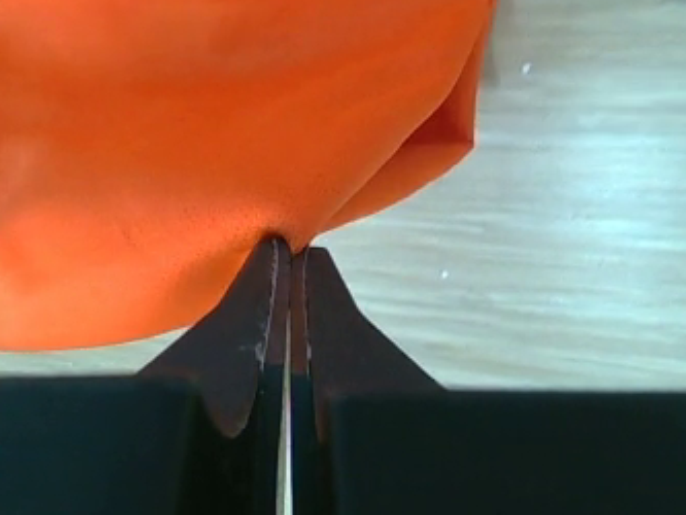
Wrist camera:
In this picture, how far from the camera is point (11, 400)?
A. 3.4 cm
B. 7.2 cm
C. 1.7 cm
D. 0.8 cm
A. 3.4 cm

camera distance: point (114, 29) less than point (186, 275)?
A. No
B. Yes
A. No

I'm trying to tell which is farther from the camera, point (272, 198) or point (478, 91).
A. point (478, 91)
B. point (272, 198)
A. point (478, 91)

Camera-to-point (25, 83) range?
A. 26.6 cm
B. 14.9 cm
A. 26.6 cm

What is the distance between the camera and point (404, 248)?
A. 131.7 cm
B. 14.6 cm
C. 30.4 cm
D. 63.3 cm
C. 30.4 cm

